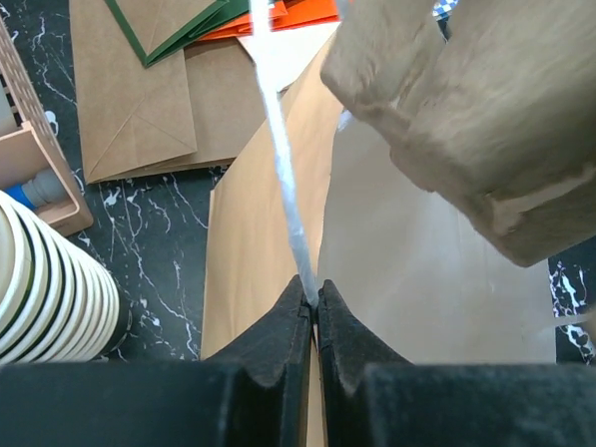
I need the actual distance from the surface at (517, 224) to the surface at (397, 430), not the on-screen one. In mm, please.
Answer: 87 mm
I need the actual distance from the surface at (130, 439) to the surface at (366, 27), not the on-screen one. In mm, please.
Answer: 98 mm
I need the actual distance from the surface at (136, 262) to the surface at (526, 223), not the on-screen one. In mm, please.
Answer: 392 mm
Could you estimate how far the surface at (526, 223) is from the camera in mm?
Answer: 102 mm
